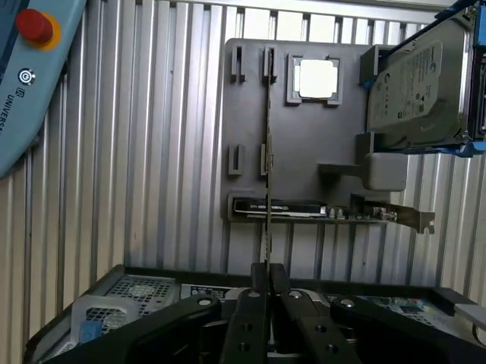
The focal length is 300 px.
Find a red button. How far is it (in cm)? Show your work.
Location: (34, 26)
Edges: (24, 37), (44, 16)
Apparent size = sqrt((44 - 24)**2 + (37 - 16)**2) = 29 px
True size ~ 2.8 cm
Distance = focal length * true size / apparent size = 300 * 2.8 / 29 = 29.0 cm
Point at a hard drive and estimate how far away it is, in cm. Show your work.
Location: (426, 92)
Edges: (424, 32), (426, 150)
Apparent size = sqrt((426 - 424)**2 + (150 - 32)**2) = 118 px
True size ~ 10.4 cm
Distance = focal length * true size / apparent size = 300 * 10.4 / 118 = 26.4 cm
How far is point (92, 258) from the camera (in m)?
0.36
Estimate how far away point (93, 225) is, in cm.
35.9
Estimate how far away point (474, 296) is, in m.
0.38
